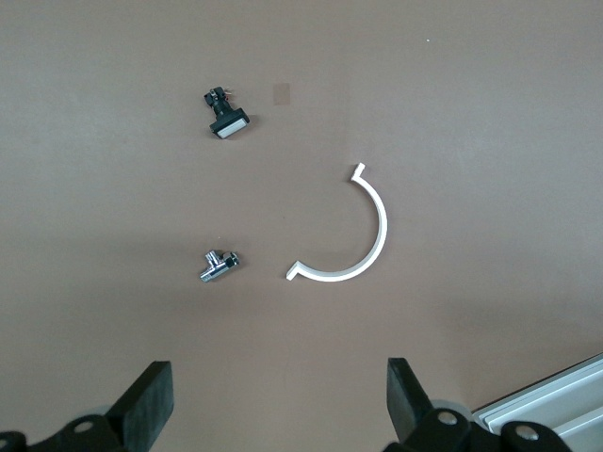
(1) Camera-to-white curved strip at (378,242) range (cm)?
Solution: Approx. 52.4 centimeters.
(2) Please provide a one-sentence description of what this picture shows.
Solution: A camera mounted near a pair of dark gripper fingers views a plain brownish-grey surface on which lie a black part with a pale end, a small shiny metal fitting and a white curved strip, with part of a pale ridged object visible in the lower right corner.
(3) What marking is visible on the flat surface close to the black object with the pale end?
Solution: There is a faint, slightly darker brownish rectangular patch on the surface.
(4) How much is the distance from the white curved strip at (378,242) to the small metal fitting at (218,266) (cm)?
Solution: Approx. 23.2 centimeters.
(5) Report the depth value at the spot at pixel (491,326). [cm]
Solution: Approx. 55.1 centimeters.
